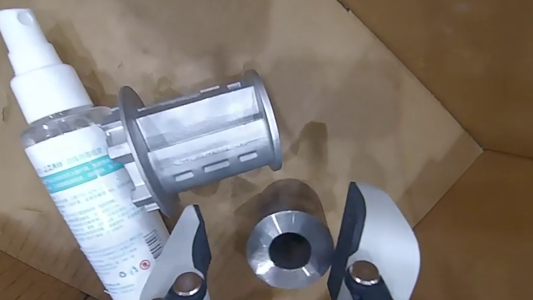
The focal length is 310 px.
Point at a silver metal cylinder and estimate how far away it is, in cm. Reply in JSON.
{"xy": [212, 134], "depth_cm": 13.0}
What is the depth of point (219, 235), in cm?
19.5
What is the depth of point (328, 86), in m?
0.172
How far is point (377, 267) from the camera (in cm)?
8.6
